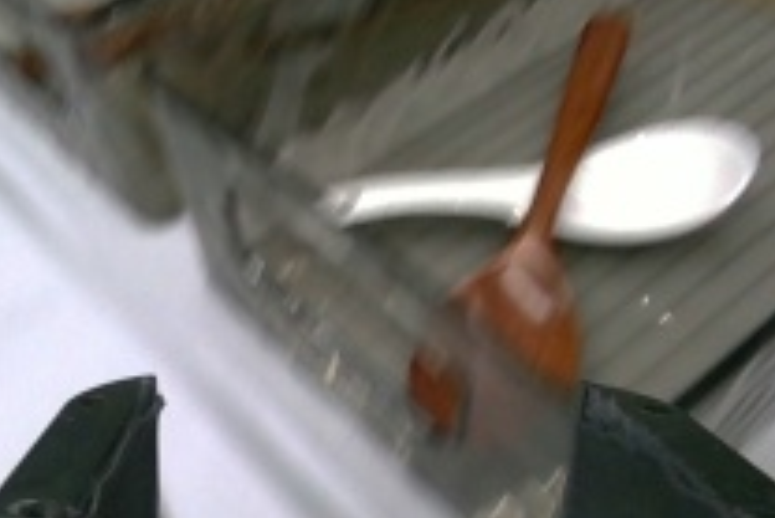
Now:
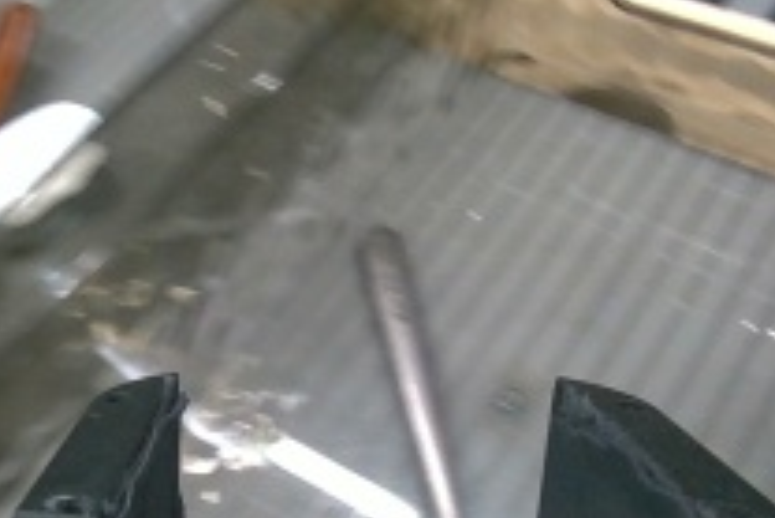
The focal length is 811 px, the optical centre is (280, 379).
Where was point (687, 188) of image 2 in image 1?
out of view
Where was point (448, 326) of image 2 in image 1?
out of view
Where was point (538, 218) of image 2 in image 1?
out of view
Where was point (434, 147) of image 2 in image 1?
out of view
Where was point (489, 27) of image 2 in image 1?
out of view
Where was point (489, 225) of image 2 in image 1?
out of view
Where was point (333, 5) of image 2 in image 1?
out of view
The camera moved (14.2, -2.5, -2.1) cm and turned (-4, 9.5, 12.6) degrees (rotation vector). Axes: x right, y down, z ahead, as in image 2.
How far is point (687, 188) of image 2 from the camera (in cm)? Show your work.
In image 1: out of view, so can't triangulate
Estimated depth ≈ 25.2 cm
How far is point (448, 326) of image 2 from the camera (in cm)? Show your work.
In image 1: out of view, so can't triangulate
Estimated depth ≈ 23.7 cm
